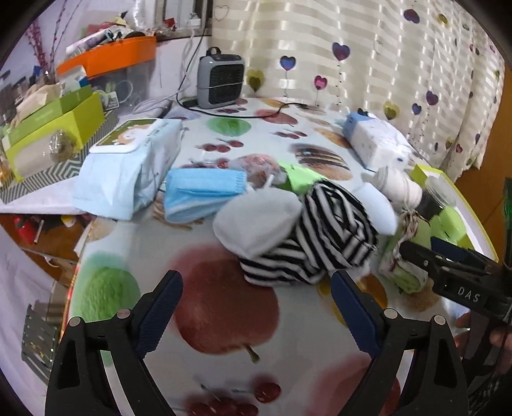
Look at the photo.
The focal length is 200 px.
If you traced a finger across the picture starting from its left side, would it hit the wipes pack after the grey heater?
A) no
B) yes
A)
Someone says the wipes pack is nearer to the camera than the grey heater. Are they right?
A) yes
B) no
A)
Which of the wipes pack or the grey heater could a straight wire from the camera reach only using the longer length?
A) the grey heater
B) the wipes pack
A)
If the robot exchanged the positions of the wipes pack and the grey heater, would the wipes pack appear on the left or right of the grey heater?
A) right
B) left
A)
